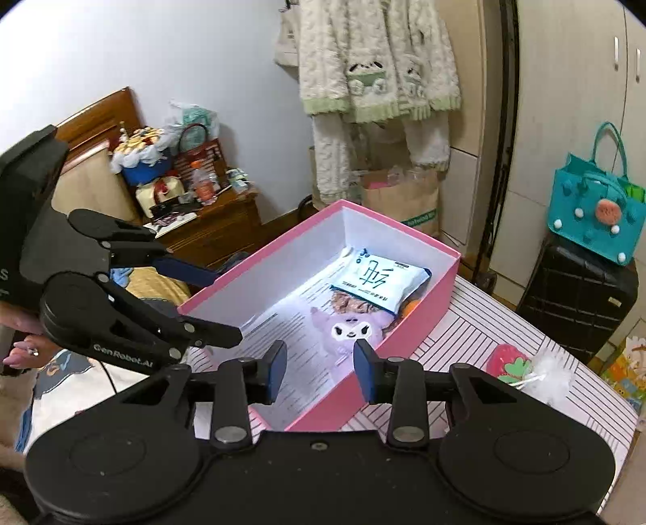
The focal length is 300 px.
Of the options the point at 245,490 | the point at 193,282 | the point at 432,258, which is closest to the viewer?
the point at 245,490

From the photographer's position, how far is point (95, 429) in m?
0.047

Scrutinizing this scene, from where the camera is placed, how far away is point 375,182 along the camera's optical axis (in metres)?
1.176

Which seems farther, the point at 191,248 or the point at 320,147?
the point at 191,248

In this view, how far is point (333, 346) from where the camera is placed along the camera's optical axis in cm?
35.8

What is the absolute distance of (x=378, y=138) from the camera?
1305 millimetres

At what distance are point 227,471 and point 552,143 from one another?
104.4cm

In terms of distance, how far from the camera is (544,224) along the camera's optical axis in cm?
81.2

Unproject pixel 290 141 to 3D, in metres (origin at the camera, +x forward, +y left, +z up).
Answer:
(1.420, 0.145, 0.706)

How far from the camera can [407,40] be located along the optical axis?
704mm

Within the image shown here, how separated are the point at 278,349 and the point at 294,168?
1.538 m

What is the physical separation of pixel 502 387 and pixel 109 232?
0.245 meters

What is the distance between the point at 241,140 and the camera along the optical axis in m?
1.289

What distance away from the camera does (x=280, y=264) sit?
422 millimetres

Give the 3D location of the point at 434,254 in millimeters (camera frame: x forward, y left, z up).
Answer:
(364, -148, 33)

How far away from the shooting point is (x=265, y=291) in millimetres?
426

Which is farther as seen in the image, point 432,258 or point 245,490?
point 432,258

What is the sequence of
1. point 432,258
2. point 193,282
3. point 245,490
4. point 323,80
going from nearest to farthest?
point 245,490 < point 193,282 < point 432,258 < point 323,80

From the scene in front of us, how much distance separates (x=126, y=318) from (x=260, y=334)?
0.952 ft

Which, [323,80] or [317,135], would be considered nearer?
[323,80]

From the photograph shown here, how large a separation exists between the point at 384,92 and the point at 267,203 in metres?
0.943

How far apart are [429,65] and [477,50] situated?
20.9 cm

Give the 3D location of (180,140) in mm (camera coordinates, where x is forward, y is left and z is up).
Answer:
(1018, 552, 559)
